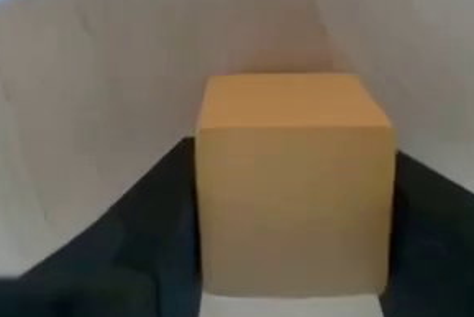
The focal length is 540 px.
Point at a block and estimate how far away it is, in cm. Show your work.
Position in the image: (296, 137)
Edges: (197, 185), (392, 185)
Span in the image = 392 - 197 = 195 px
Actual span: about 3.0 cm
Depth = focal length * actual span / span in the image = 540 * 3.0 / 195 = 8.3 cm
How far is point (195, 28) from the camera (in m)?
0.113
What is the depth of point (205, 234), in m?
0.084
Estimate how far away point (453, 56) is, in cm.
11.0
